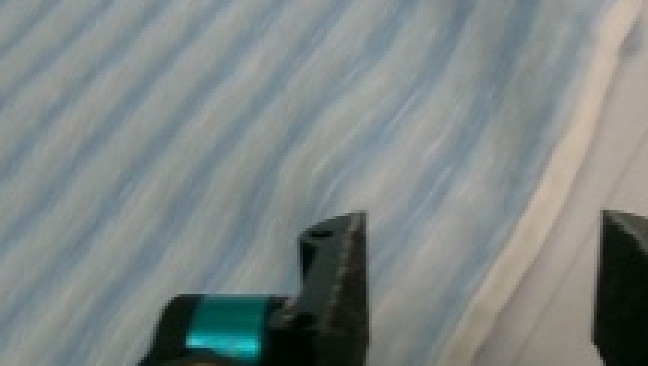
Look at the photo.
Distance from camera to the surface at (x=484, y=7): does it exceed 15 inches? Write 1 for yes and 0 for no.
0

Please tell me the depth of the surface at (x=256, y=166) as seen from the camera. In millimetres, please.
166 millimetres

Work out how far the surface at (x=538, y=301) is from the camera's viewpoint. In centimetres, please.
12.7 centimetres

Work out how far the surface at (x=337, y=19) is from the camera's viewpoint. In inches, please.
7.6 inches

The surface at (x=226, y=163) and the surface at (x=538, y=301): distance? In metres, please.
0.084 metres

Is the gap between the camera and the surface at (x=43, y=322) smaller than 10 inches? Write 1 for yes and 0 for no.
1

